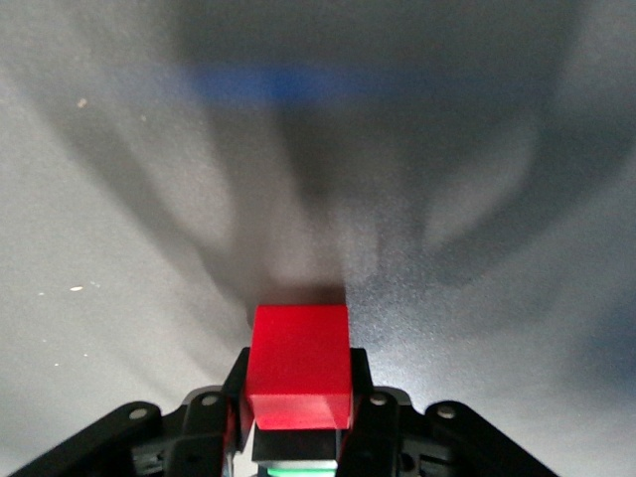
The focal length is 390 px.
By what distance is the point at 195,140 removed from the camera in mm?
90

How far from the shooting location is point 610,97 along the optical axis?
81 mm

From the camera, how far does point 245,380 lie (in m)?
0.13

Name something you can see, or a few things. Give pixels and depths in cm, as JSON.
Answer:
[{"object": "red cube", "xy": [300, 367], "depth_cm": 12.8}, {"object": "black cube", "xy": [299, 445], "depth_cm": 14.2}]

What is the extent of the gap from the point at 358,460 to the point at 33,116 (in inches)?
4.14

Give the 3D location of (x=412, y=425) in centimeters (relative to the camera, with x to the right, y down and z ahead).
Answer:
(2.7, 5.4, 11.0)

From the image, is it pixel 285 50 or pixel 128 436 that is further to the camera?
pixel 128 436

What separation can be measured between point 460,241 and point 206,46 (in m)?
0.09

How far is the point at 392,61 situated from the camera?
0.08 meters

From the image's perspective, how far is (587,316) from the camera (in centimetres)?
14.6

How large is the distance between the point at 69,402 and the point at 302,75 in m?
0.23

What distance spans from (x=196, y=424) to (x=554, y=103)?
0.388ft

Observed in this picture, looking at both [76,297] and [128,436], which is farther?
[76,297]

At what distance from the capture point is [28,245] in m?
0.12

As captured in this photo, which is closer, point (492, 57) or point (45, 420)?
point (492, 57)

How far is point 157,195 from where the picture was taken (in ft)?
0.34

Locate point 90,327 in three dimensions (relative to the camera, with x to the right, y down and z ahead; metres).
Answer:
(-0.093, 0.035, 0.154)

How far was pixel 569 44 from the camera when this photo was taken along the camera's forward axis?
0.07 m
